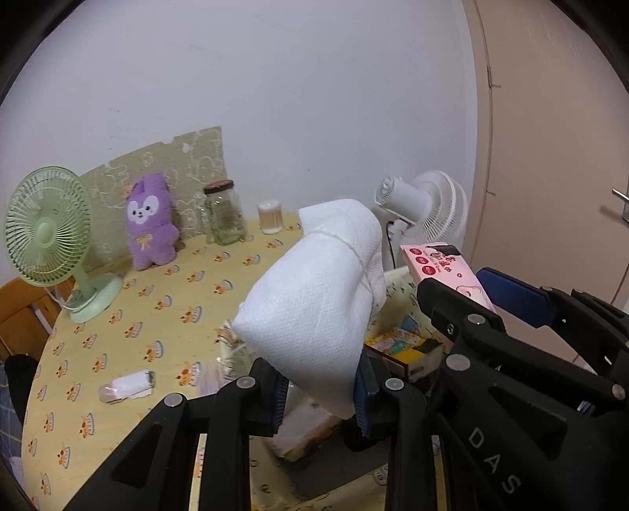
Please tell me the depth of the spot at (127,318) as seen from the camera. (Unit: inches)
Roughly 13.2 inches
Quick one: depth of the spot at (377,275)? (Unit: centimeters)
Roughly 11.3 centimeters
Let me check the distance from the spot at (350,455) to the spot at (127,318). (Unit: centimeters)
Roughly 41.7 centimeters
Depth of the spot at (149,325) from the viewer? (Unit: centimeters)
Roughly 32.3 centimeters
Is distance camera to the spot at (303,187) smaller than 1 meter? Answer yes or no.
Yes
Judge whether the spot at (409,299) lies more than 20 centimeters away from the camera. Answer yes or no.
Yes
